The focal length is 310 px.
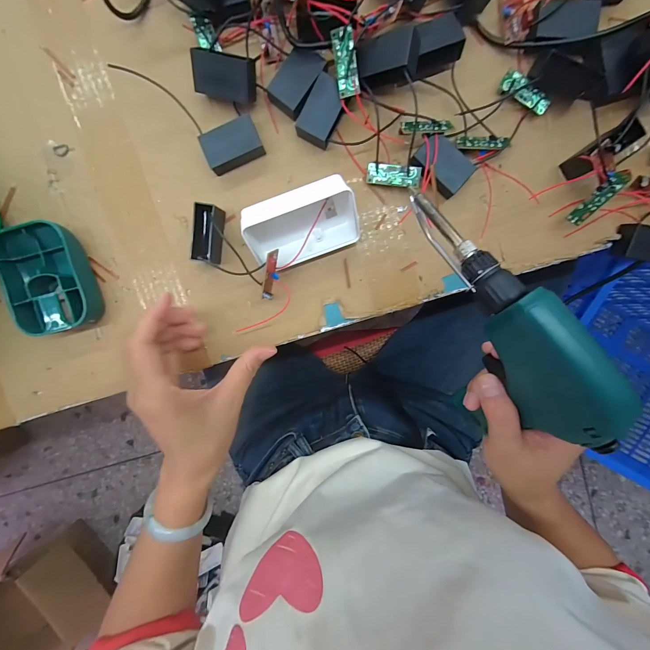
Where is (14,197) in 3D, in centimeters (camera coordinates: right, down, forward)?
(-28.2, -11.6, 28.5)

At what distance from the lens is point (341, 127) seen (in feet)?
0.91

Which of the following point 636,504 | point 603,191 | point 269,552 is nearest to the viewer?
point 269,552

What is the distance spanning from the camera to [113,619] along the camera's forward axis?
273 mm

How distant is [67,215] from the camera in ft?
0.94

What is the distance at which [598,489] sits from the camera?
1110 millimetres

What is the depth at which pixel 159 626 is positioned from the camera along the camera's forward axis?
0.882ft

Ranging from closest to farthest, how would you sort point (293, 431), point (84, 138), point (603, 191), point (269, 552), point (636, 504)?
point (269, 552)
point (603, 191)
point (84, 138)
point (293, 431)
point (636, 504)

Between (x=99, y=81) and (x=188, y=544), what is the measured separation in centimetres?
41.2

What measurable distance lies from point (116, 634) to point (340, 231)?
396 millimetres

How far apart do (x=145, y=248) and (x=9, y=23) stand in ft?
0.73

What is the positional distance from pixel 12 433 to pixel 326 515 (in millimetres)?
1236

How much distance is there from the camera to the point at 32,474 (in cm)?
112.8

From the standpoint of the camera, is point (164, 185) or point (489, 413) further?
point (164, 185)

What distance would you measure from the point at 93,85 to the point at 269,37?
0.16 metres

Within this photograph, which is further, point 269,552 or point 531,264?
point 531,264

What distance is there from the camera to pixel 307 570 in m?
0.20

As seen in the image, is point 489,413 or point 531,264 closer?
point 489,413

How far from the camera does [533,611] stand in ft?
0.60

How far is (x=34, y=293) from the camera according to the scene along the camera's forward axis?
27.5 centimetres

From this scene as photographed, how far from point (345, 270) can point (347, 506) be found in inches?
7.92

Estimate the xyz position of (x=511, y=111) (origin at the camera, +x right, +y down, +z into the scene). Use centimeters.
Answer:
(16.1, -18.4, 27.1)

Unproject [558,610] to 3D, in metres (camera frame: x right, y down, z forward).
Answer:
(0.141, 0.172, 0.189)
